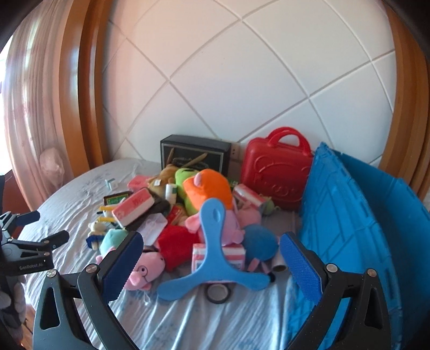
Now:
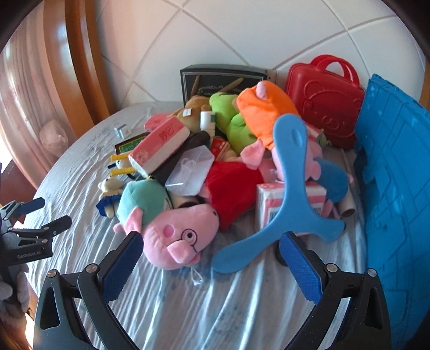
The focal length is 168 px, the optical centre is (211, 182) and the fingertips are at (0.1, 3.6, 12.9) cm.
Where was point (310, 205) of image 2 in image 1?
[228, 261]
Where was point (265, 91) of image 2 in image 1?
[199, 180]
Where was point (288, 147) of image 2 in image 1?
[209, 221]
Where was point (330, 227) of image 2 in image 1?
[252, 278]
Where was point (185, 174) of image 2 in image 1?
[147, 230]
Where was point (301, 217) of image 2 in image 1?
[221, 269]
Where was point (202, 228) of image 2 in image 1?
[152, 267]
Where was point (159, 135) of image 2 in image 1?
[132, 202]
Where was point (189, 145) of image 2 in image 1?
[153, 210]
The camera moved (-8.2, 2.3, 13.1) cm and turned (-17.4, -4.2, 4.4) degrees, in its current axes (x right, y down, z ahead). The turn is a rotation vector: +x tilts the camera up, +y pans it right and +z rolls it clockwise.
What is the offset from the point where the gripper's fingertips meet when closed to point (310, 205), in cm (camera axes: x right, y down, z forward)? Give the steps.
In image 1: (228, 261)
Lens distortion: too large to triangulate
Depth ≈ 21.8 cm
Right of the camera ≈ 14.8 cm
Down from the camera ≈ 3.5 cm
Offset = (right, down, depth) - fingertips = (14.8, 3.5, 21.8) - (0.1, 3.6, 12.9) = (14.7, -0.1, 8.9) cm
Between the fingers? no
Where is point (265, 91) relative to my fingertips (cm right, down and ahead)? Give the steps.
In image 1: (199, 180)
Lens distortion: too large to triangulate
Depth ≈ 20.8 cm
Right of the camera ≈ 7.7 cm
Down from the camera ≈ -13.1 cm
Offset = (right, down, depth) - fingertips = (7.7, -13.1, 20.8) - (0.1, 3.6, 12.9) = (7.6, -16.7, 7.9) cm
Between the fingers? no
